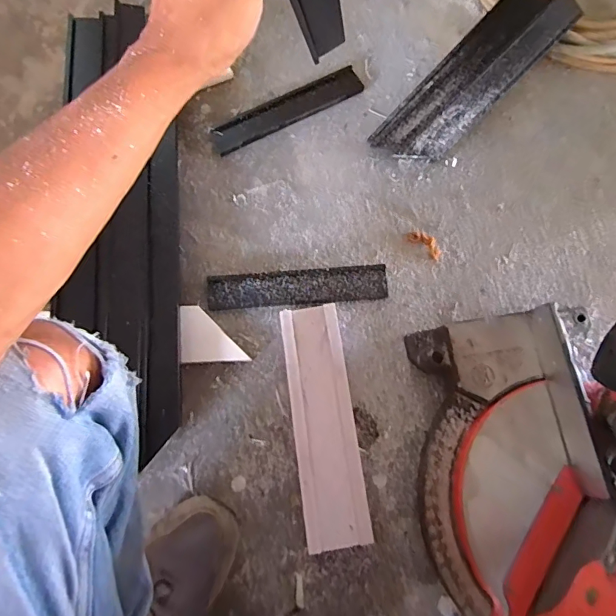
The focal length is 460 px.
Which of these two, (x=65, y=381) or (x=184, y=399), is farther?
(x=184, y=399)

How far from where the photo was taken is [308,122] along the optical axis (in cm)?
69.7

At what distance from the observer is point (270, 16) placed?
0.758m

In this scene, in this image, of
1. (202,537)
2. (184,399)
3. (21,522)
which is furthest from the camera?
(184,399)

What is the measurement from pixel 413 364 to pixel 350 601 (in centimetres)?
28.1

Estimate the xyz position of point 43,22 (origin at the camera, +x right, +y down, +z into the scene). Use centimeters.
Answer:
(-46.1, -50.1, 76.5)

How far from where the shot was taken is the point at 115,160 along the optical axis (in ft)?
0.883

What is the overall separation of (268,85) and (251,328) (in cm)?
40.0

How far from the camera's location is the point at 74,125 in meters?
0.251

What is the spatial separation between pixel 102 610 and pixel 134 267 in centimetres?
38.6

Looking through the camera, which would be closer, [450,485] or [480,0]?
[450,485]

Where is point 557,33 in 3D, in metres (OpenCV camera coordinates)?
(0.389, -0.429, 0.649)

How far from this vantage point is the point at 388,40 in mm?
739

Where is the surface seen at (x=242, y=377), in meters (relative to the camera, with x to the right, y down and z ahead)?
(-0.086, 0.088, 0.624)

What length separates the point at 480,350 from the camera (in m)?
0.547

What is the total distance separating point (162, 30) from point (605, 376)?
0.431m

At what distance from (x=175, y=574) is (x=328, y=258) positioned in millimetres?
412

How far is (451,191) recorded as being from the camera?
2.196ft

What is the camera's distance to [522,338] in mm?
554

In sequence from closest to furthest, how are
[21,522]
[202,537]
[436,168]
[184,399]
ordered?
[21,522]
[202,537]
[184,399]
[436,168]

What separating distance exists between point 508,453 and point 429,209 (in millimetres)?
343

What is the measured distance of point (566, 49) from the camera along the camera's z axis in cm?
68.8
